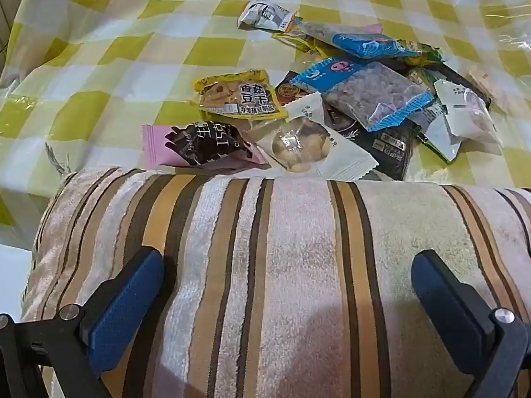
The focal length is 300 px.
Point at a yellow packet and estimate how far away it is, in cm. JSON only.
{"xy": [235, 95], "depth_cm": 22.9}
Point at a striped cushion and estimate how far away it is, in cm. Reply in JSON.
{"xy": [288, 328], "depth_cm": 9.0}
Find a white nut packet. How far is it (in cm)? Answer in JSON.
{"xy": [267, 15], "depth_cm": 30.8}
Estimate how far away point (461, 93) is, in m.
0.234
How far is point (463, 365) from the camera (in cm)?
6.1
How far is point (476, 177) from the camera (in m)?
0.228
